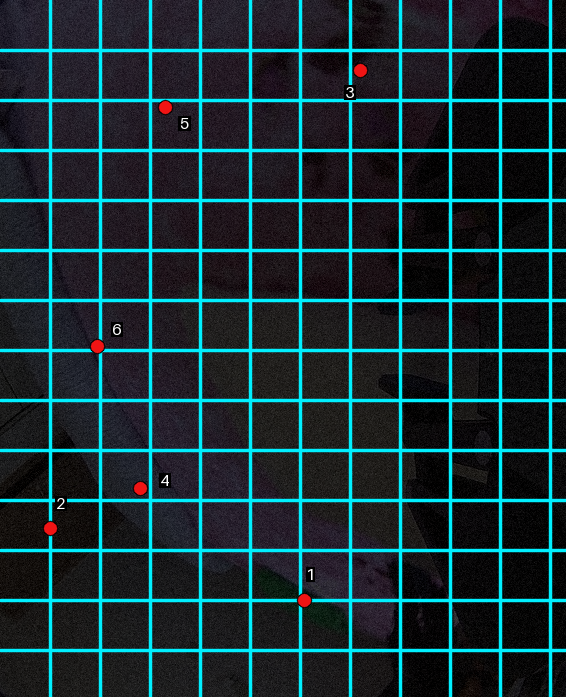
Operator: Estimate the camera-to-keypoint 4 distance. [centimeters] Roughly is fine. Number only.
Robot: 84
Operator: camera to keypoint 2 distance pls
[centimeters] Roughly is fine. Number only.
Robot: 163
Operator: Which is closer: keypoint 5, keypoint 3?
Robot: keypoint 3
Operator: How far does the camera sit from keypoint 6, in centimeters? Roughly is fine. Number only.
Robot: 66
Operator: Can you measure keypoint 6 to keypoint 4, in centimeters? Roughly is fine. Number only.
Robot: 44
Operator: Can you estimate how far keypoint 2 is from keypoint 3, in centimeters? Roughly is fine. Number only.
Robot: 259
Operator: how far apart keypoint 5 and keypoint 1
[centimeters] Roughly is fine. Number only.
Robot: 100
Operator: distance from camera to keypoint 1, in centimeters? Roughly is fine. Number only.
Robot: 70
